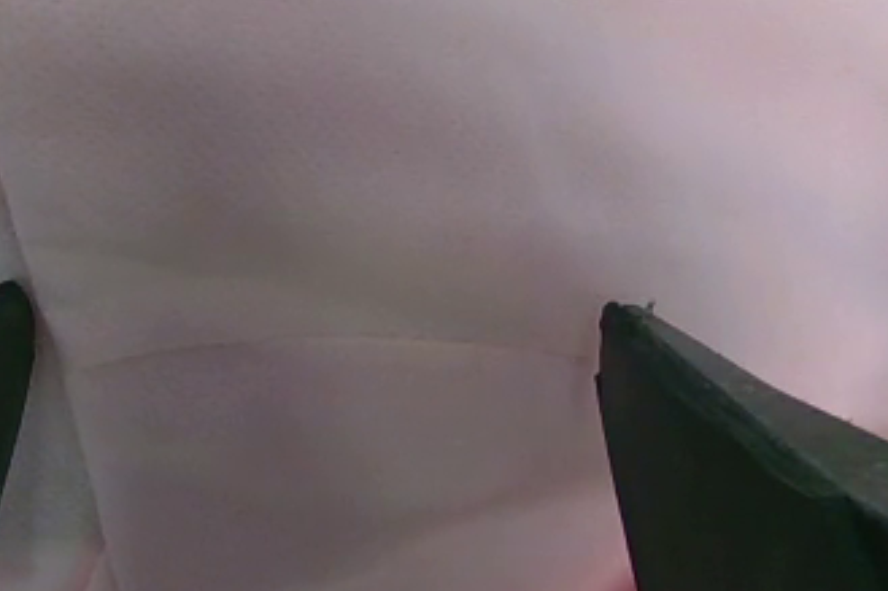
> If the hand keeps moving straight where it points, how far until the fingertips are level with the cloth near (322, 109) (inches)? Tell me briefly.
The approach depth from the fingertips to the cloth near (322, 109) is about 0.9 in.
